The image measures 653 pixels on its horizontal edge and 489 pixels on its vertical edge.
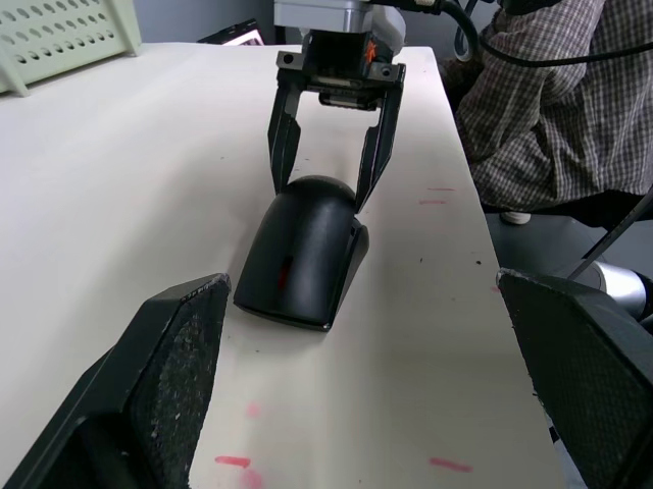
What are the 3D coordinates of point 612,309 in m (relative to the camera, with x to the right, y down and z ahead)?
(0.050, 0.011, 0.070)

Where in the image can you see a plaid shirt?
(550, 102)

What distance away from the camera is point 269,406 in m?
0.18

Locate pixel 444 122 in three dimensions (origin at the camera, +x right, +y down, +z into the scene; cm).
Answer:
(12.4, -13.0, 43.3)

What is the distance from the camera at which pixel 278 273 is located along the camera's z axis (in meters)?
0.22

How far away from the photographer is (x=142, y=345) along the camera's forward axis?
64 mm

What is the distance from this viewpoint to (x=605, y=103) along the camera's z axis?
74.0cm

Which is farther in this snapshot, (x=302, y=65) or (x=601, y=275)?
(x=601, y=275)

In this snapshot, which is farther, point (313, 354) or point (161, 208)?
point (161, 208)

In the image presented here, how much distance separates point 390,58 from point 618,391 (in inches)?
9.08

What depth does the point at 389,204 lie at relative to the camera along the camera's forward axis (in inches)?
12.24

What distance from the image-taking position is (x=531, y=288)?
0.09 metres

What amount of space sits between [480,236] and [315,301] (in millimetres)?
133

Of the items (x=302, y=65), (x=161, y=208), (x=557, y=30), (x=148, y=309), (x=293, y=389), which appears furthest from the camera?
(x=557, y=30)

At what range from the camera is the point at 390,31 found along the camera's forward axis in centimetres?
23.6

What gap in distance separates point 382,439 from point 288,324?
7.5cm

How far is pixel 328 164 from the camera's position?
1.199 ft

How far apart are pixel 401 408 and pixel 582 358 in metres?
0.12
